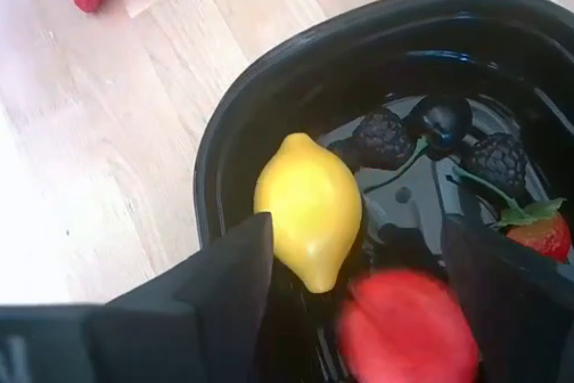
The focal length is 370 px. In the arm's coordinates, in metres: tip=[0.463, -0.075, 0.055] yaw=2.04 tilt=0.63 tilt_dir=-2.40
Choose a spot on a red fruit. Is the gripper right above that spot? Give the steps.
Red fruit: at (544, 235)
Going straight down, the gripper lands at: (372, 249)
Error right in the picture ≈ 0.067 m
Error up in the picture ≈ 0.004 m
Picture right, in the arm's axes = (cos(yaw), sin(yaw)) = (cos(2.04), sin(2.04)) = (-0.452, 0.892)
Picture up, in the arm's axes = (-sin(yaw), cos(yaw)) = (-0.892, -0.452)
Move = error right * picture right + error up * picture up = 0.067 * (-0.452, 0.892) + 0.004 * (-0.892, -0.452) = (-0.034, 0.058) m
Goal = tip + move = (0.463, -0.075) + (-0.034, 0.058) = (0.429, -0.017) m
Distance to move = sqrt((-0.034)^2 + 0.058^2) = 0.067 m
Lined up (within 0.02 m)? 0.067 >= 0.02, so no
